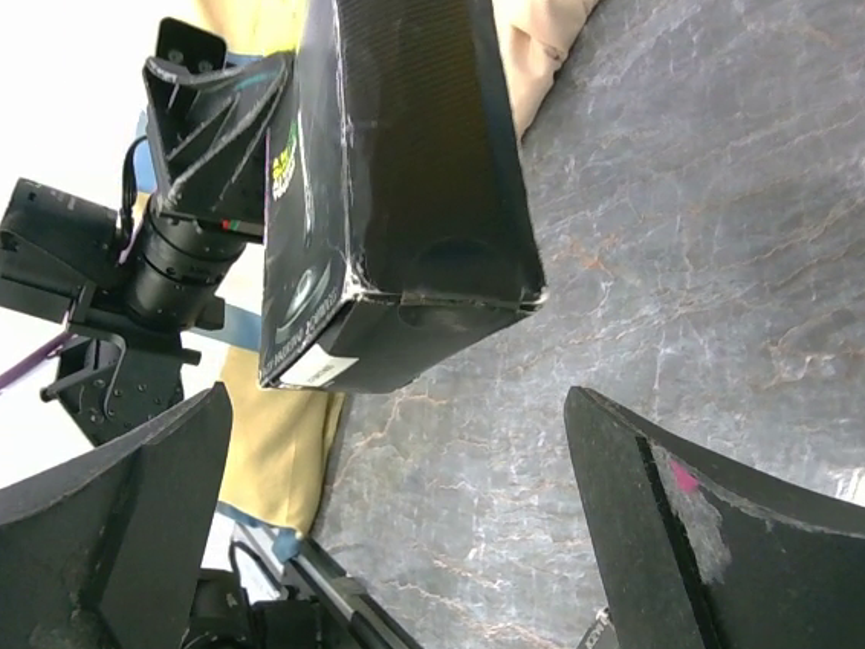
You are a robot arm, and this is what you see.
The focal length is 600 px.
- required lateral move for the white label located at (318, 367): Left
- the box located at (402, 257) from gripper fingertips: 1.5 in
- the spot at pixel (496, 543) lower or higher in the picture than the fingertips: Lower
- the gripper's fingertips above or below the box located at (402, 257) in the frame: Below
